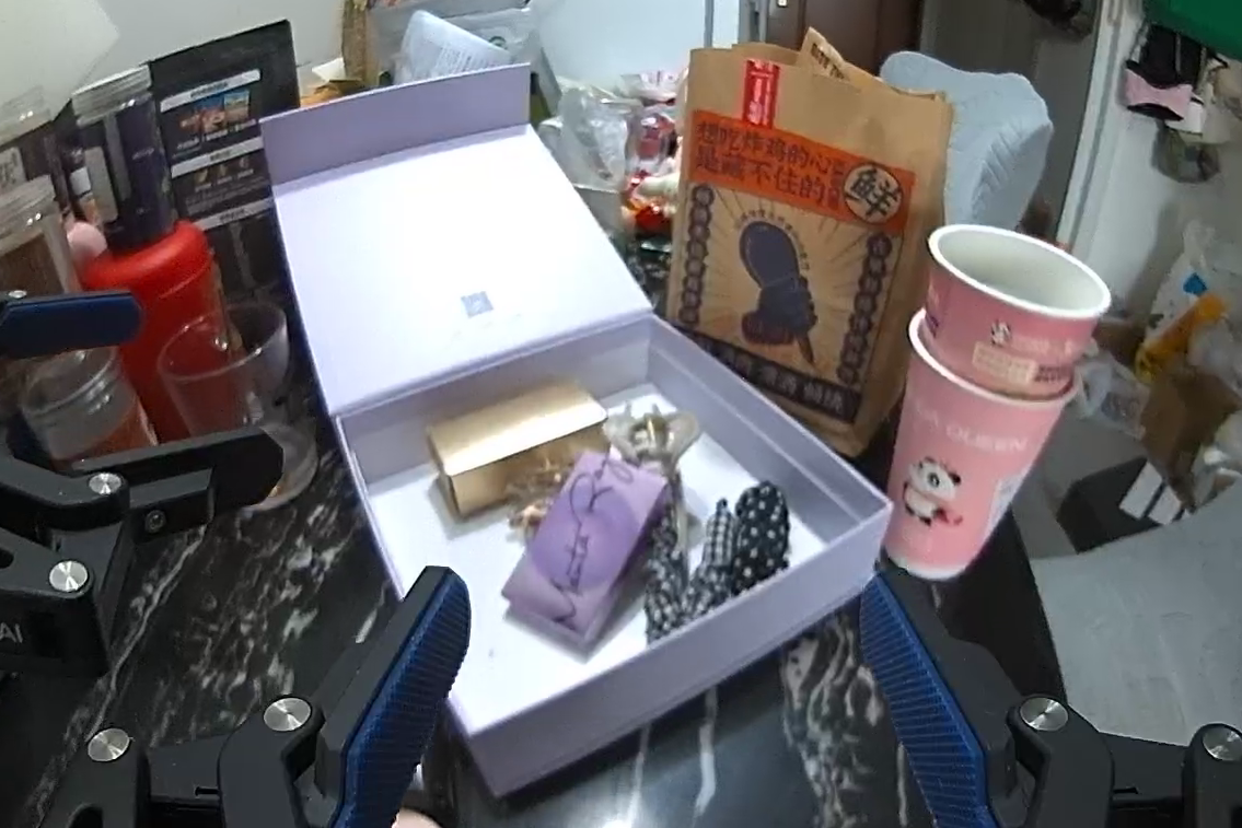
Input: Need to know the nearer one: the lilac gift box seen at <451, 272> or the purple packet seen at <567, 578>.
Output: The purple packet.
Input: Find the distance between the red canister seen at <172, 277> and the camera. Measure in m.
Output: 0.343 m.
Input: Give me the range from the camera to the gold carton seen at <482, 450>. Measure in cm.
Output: 36.4 cm.
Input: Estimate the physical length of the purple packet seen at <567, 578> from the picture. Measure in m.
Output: 0.092 m.
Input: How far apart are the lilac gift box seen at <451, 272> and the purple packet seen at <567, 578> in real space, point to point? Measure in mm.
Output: 227 mm.
